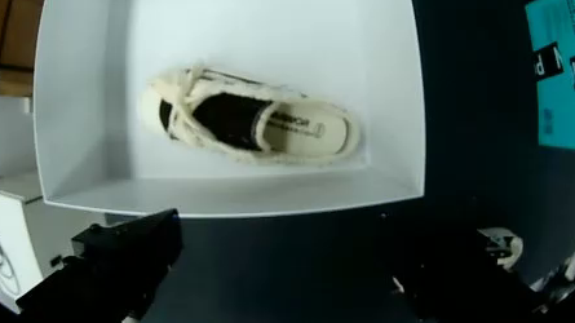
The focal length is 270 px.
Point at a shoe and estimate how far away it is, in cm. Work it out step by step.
Location: (253, 122)
Endpoints: (239, 159), (259, 82)
Size in the image = sqrt((259 - 239)^2 + (159 - 82)^2) = 80 px
Real size ≈ 8.1 cm
Depth = focal length * real size / size in the image = 270 * 8.1 / 80 = 27.3 cm
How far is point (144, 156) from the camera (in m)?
0.338
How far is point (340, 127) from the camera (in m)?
0.311
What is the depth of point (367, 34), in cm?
32.1
